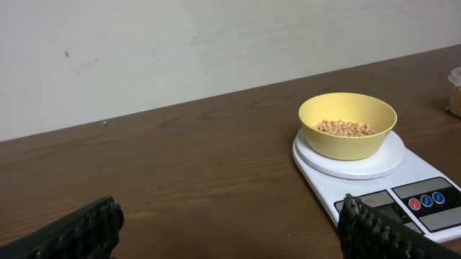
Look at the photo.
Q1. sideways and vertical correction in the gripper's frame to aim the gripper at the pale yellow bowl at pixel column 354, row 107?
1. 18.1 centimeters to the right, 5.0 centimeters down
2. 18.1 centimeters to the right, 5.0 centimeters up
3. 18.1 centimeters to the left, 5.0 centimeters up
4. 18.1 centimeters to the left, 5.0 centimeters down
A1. 1

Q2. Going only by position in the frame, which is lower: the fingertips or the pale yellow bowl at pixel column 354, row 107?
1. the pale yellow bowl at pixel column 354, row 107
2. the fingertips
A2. 2

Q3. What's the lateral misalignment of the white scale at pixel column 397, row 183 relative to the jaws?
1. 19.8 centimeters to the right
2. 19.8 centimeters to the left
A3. 1

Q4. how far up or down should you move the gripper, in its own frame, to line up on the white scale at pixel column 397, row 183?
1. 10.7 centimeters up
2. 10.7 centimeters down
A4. 2

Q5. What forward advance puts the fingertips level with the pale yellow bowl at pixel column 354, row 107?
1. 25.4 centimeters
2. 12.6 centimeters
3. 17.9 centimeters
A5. 1

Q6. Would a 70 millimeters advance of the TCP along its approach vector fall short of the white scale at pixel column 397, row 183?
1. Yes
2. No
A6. 1

